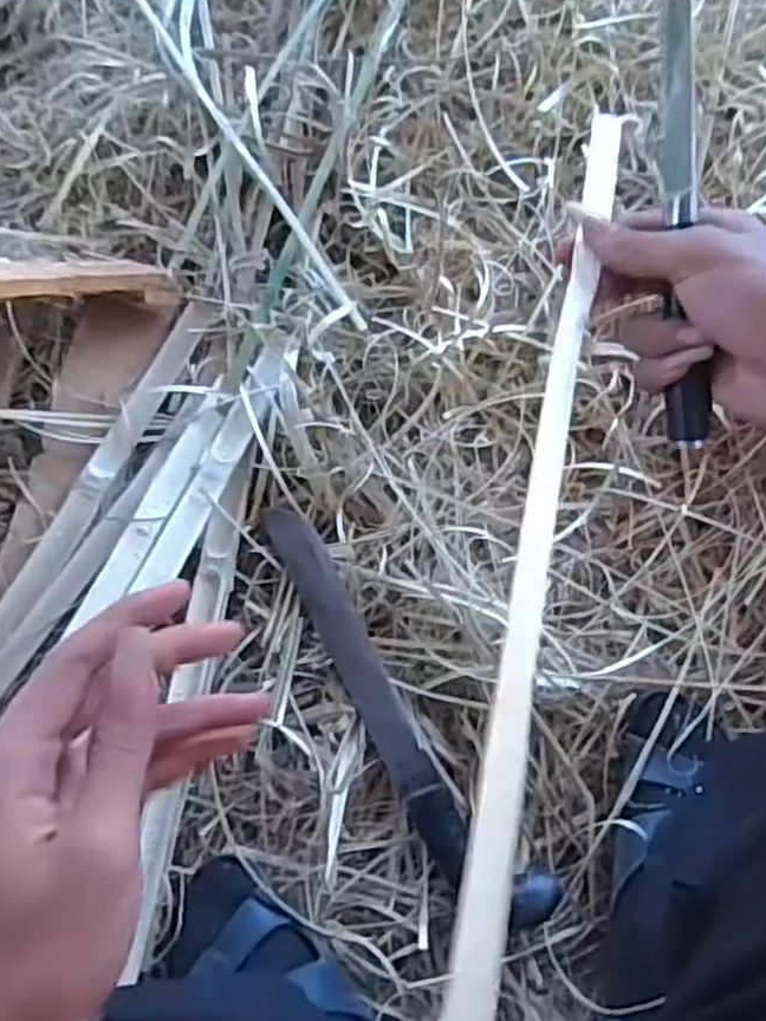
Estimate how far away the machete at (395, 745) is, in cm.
65.1
